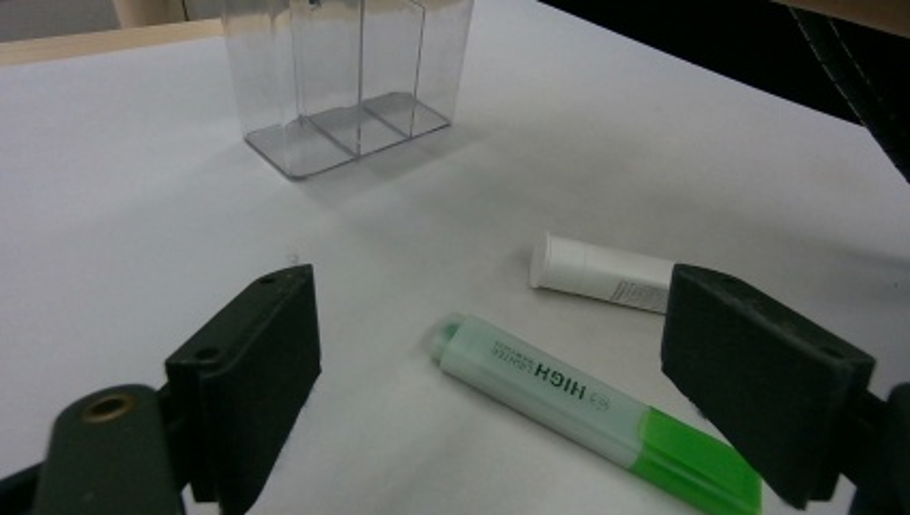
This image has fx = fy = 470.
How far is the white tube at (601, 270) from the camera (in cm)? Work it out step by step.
Actual size ~ 2.3 cm
Endpoints: (596, 296), (606, 248)
Size in pixels = sqrt((606 - 596)**2 + (296 - 248)**2) = 49 px
Depth = focal length * actual size / size in pixels = 470 * 2.3 / 49 = 22.1 cm
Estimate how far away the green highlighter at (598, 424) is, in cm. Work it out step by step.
Actual size ~ 2.3 cm
Endpoints: (586, 447), (617, 391)
Size in pixels = sqrt((617 - 586)**2 + (447 - 391)**2) = 64 px
Depth = focal length * actual size / size in pixels = 470 * 2.3 / 64 = 16.9 cm
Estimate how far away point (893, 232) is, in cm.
31.0
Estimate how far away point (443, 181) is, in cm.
27.4
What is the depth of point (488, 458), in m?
0.159
